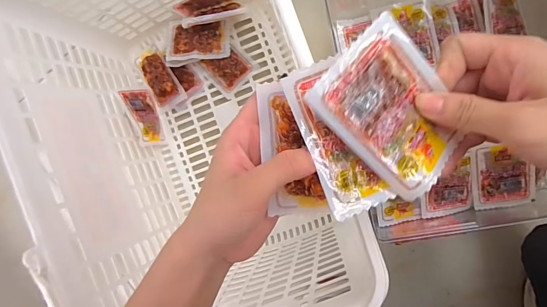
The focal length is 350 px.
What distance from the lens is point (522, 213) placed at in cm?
40.4

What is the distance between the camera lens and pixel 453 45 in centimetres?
20.1

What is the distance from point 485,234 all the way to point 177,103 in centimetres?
47.6

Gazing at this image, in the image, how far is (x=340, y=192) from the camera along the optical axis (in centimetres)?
21.2

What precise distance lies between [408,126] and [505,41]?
6.7 centimetres

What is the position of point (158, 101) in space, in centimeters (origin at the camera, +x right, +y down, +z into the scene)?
(-17.3, -7.8, 54.5)

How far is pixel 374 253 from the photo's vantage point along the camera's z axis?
0.273 metres

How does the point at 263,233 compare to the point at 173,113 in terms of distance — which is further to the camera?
the point at 173,113

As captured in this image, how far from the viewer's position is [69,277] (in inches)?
14.25

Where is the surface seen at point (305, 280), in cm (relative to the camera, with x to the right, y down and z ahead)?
(3.5, 13.6, 37.0)

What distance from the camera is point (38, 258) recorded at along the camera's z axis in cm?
34.5

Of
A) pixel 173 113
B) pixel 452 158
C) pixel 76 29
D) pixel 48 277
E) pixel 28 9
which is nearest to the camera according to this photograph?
pixel 452 158

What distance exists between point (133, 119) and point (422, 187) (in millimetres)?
408

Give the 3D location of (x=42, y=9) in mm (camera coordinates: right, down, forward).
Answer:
(-265, -165, 423)

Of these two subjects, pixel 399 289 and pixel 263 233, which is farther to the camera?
pixel 399 289

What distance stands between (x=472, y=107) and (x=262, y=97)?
0.130 meters

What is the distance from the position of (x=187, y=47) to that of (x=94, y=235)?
0.874 ft

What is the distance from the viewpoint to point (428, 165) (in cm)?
20.8

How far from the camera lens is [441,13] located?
1.361 ft

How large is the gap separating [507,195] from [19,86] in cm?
55.9

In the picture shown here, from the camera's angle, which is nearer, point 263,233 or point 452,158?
point 452,158

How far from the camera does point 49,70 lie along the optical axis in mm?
417

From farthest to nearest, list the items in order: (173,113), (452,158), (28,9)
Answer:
(173,113) > (28,9) > (452,158)
